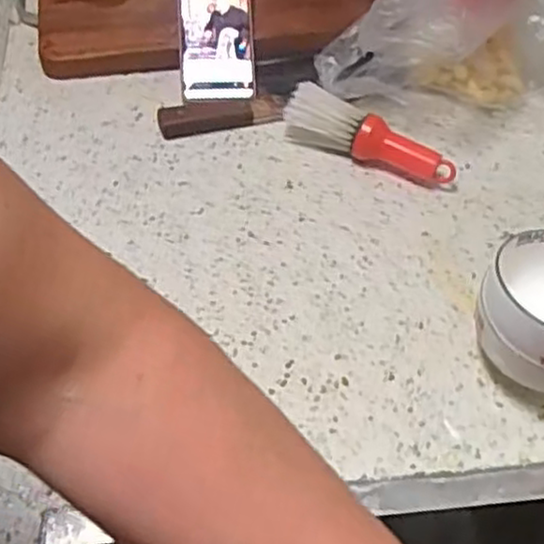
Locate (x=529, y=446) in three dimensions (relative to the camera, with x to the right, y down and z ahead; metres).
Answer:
(0.181, 0.123, 0.527)

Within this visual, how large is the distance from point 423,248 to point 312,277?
0.10 m

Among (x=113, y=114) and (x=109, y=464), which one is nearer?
(x=109, y=464)

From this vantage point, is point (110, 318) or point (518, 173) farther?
point (518, 173)

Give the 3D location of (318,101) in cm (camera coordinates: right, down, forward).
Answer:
(4.3, -15.8, 67.3)

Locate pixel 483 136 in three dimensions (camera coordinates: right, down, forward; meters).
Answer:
(0.206, -0.132, 0.715)

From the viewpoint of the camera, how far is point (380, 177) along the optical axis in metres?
0.68

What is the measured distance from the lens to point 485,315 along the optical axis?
0.52 m

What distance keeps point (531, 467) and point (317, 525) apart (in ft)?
0.99

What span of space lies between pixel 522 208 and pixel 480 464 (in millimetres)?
253

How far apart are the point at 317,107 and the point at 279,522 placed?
47.7cm

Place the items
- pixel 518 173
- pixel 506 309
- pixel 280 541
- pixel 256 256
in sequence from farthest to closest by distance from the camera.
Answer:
pixel 518 173, pixel 256 256, pixel 506 309, pixel 280 541

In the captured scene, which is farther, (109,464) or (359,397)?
(359,397)

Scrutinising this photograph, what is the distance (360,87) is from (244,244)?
201mm

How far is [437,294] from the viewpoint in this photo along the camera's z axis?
604mm

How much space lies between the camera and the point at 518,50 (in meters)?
0.72

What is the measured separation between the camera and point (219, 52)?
73.1 centimetres

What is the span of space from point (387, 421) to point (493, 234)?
8.09 inches

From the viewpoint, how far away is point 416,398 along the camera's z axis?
1.791 ft

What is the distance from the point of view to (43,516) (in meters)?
0.48

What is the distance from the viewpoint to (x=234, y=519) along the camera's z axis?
261 millimetres

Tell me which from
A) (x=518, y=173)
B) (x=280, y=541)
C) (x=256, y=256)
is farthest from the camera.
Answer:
(x=518, y=173)

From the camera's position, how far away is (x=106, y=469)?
0.875ft
